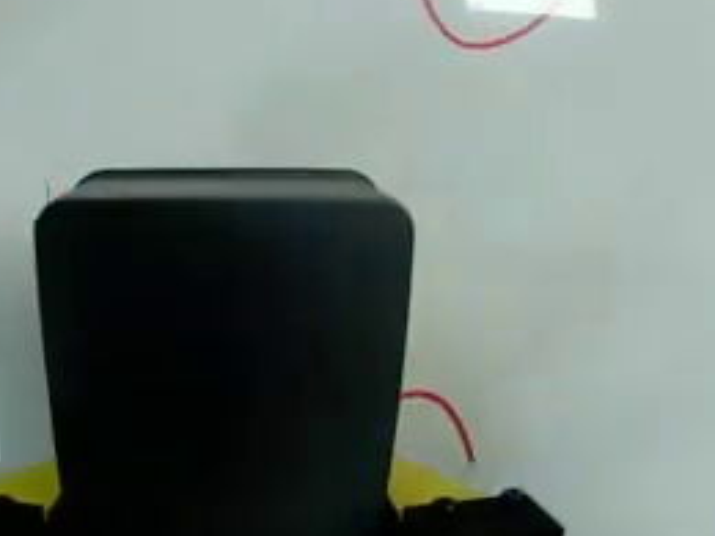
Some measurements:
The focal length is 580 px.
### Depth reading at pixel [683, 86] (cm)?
13.2 centimeters

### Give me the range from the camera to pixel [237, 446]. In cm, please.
7.3 centimeters

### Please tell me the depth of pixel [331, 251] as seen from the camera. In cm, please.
7.0 centimeters

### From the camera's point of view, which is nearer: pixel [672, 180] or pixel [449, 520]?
pixel [449, 520]

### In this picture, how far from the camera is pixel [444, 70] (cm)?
12.3 centimeters

